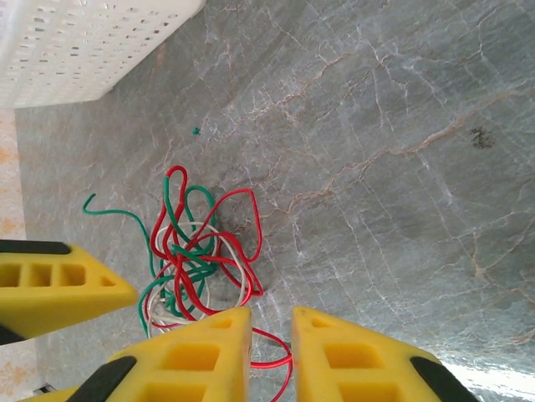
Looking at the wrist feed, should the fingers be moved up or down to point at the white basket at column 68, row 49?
up

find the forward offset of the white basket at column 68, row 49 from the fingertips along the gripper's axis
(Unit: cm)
15.8cm

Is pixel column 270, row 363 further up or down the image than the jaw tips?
down

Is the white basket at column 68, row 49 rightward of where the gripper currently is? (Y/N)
N

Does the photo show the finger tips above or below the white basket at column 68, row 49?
below

